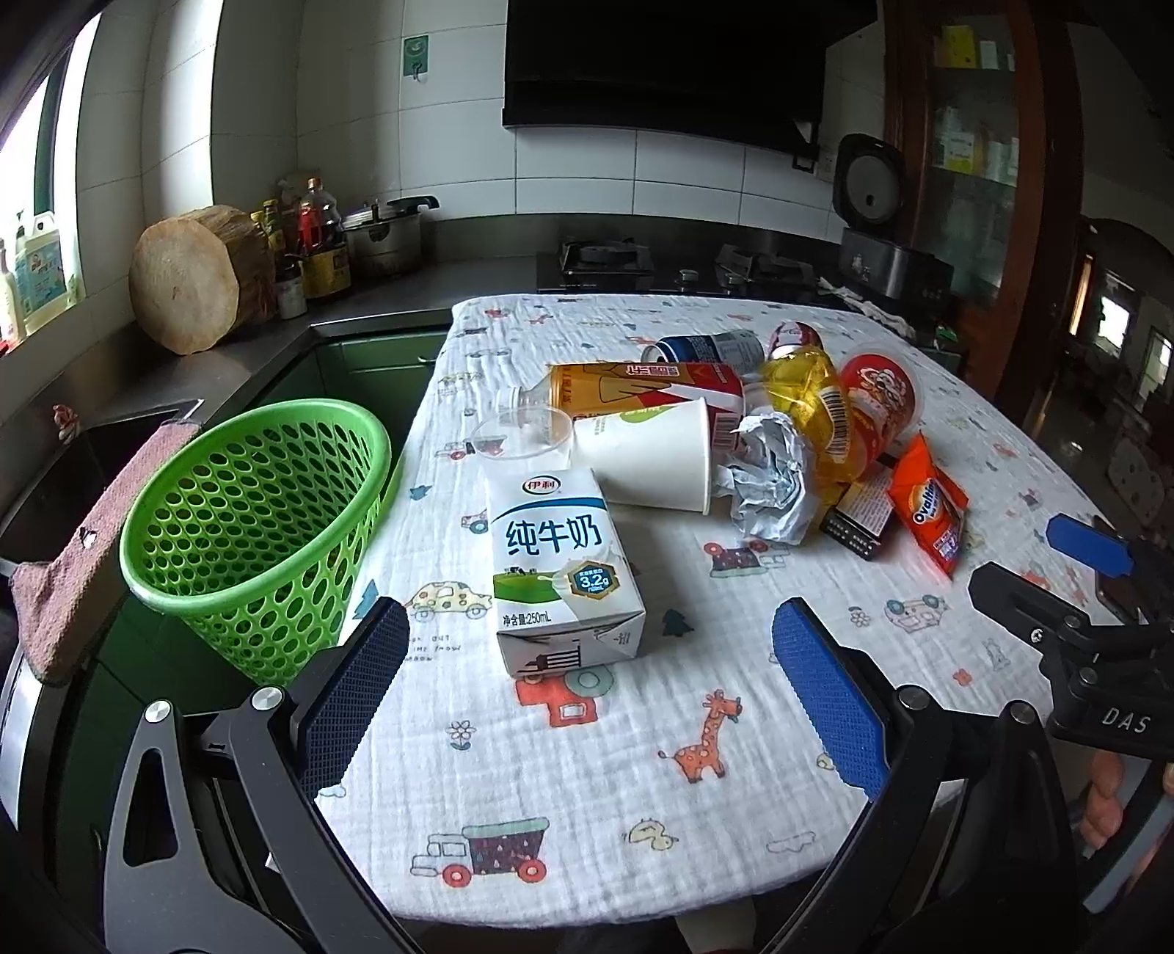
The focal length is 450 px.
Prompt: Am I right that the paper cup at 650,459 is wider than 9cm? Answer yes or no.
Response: no

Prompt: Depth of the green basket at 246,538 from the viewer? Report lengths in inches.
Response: 15in

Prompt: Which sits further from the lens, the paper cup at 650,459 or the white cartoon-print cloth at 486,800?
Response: the paper cup

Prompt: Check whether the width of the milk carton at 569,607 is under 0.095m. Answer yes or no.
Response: yes

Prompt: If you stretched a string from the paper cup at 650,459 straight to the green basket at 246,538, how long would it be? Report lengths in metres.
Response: 0.44m

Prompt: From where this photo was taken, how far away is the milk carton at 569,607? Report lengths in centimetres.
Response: 18cm

